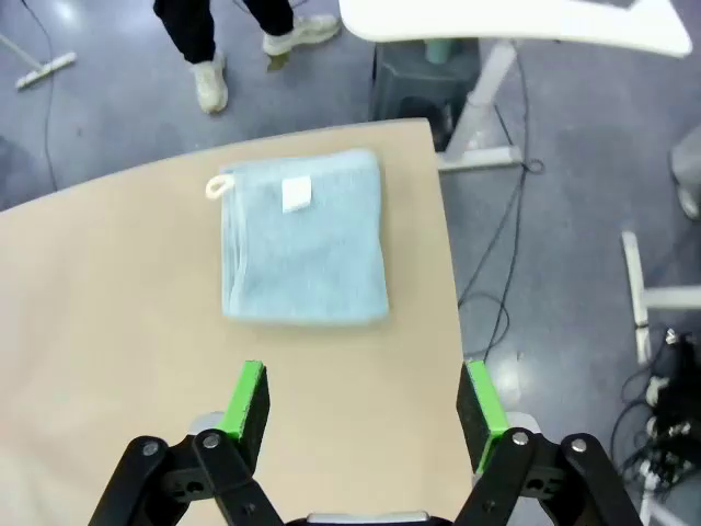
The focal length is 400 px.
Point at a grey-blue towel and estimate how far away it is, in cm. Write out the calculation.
Location: (305, 236)
Edges: (295, 158), (306, 324)
Span in the image = √((306 - 295)² + (324 - 158)²) = 166 px
True span ≈ 17.7 cm
Distance = focal length · true span / span in the image = 400 · 17.7 / 166 = 42.7 cm
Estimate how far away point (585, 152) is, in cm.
128.6
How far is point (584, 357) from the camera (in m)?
1.233
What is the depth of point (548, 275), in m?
1.267
